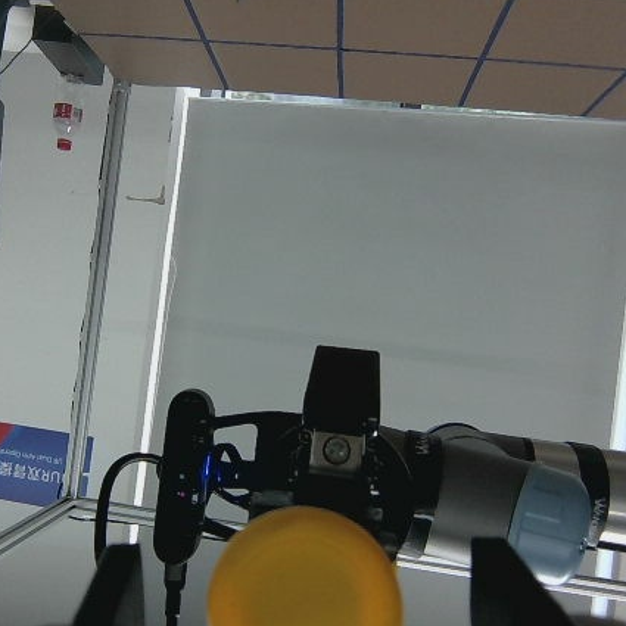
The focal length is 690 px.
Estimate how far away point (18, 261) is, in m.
2.674
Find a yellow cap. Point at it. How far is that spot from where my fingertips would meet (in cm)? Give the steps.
Where the fingertips would meet: at (303, 569), depth ≈ 16.0 cm
Yellow cap: at (304, 595), depth ≈ 20.3 cm
Forward = object depth - fingertip depth = 20.3 - 16.0 = 4.3 cm
Right of the fingertips ≈ 0.3 cm
Down from the fingertips ≈ 2.3 cm
Straight-line distance = √(forward² + right² + down²) = √(4.3² + 0.3² + 2.3²) = 4.9 cm
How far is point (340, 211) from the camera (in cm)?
255.3
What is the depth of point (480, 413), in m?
2.470
